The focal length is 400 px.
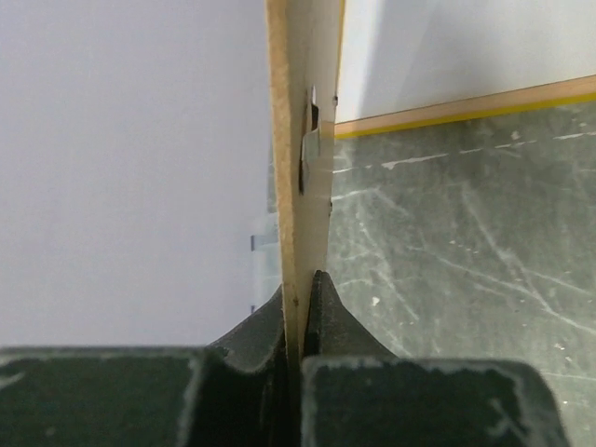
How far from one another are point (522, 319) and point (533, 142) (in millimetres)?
173

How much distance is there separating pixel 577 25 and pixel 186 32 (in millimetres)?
548

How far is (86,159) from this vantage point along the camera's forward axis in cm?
57.3

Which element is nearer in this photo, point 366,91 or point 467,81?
point 467,81

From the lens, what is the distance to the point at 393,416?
3.0 cm

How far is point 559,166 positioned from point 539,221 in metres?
0.054

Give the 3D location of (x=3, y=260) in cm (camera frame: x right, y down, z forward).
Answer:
(-36.1, 4.5, 51.8)

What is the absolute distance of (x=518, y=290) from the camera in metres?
0.377

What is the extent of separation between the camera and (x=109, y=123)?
591 millimetres

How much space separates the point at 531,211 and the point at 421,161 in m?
0.146

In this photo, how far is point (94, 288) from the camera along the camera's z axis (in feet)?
1.898

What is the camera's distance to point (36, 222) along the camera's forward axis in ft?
1.769

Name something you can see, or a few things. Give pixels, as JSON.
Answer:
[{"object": "board", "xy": [304, 141]}]

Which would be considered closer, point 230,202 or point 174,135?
point 174,135

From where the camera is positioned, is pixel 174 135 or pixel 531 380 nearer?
pixel 531 380

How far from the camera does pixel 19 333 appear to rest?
0.527m

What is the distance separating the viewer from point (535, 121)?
1.227 feet

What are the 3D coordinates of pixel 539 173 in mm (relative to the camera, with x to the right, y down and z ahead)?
(233, -48, 369)
